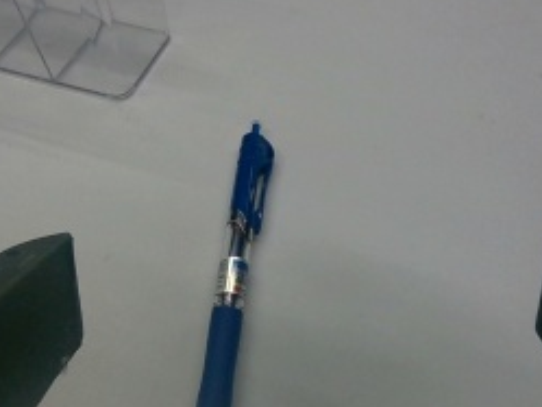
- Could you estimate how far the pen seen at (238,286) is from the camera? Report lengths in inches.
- 7.0 inches
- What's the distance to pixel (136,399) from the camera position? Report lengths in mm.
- 162 millimeters
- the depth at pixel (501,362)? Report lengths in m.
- 0.172 meters
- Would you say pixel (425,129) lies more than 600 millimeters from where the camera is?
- no
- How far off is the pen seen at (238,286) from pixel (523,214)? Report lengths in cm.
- 12.9 centimeters
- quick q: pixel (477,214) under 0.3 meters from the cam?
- yes
